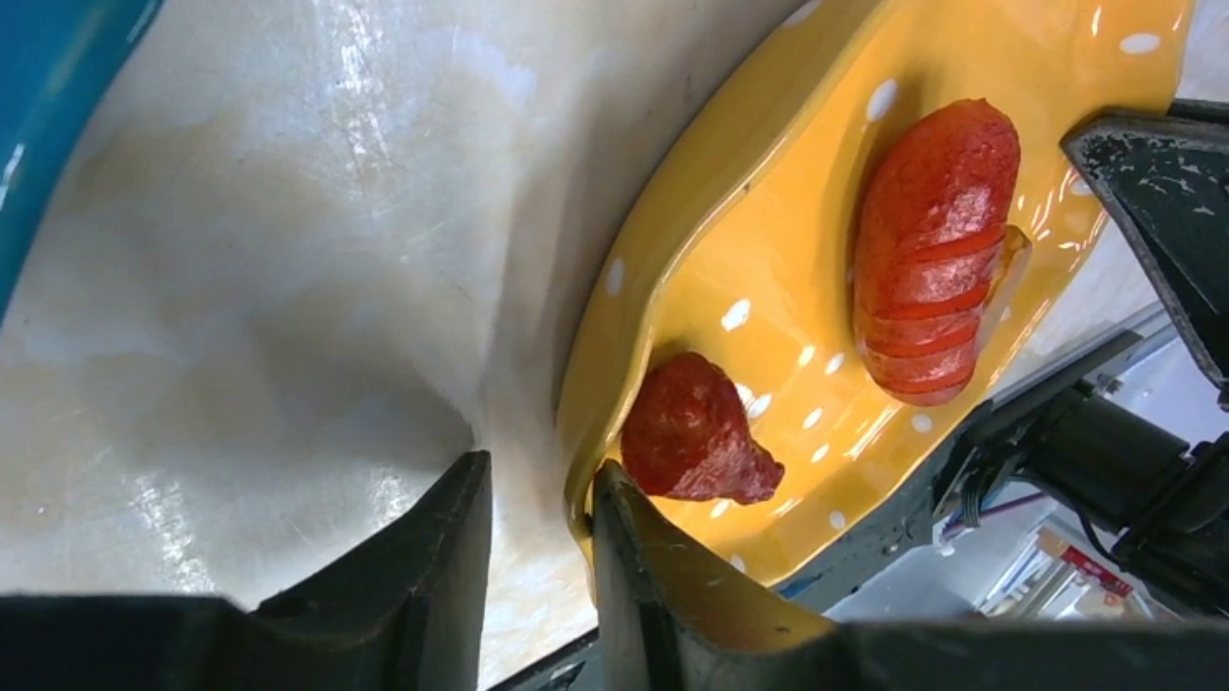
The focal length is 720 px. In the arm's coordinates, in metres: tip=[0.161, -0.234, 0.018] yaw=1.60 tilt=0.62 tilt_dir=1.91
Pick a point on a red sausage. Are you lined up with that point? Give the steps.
Red sausage: at (936, 203)
Spot straight below the gripper: (507, 446)
Error right in the picture ≈ 0.082 m
Error up in the picture ≈ 0.048 m
Picture right, in the arm's axes = (cos(yaw), sin(yaw)) = (cos(1.60), sin(1.60)) = (-0.029, 1.000)
Picture up, in the arm's axes = (-sin(yaw), cos(yaw)) = (-1.000, -0.029)
Move = error right · picture right + error up · picture up = 0.082 · (-0.029, 1.000) + 0.048 · (-1.000, -0.029) = (-0.050, 0.081) m
New position = tip + move = (0.161, -0.234) + (-0.050, 0.081) = (0.111, -0.153) m
Length of the move = √((-0.050)² + 0.081²) = 0.095 m
Lined up (within 0.02 m)? 0.095 ≥ 0.02, so no
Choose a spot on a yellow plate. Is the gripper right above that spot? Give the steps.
Yellow plate: at (721, 283)
Spot straight below the gripper: (507, 446)
Error right in the picture ≈ 0.047 m
Error up in the picture ≈ 0.031 m
Picture right, in the arm's axes = (cos(yaw), sin(yaw)) = (cos(1.60), sin(1.60)) = (-0.029, 1.000)
Picture up, in the arm's axes = (-sin(yaw), cos(yaw)) = (-1.000, -0.029)
Move = error right · picture right + error up · picture up = 0.047 · (-0.029, 1.000) + 0.031 · (-1.000, -0.029) = (-0.032, 0.046) m
New position = tip + move = (0.161, -0.234) + (-0.032, 0.046) = (0.129, -0.188) m
Length of the move = √((-0.032)² + 0.046²) = 0.056 m
Lined up (within 0.02 m)? 0.056 ≥ 0.02, so no
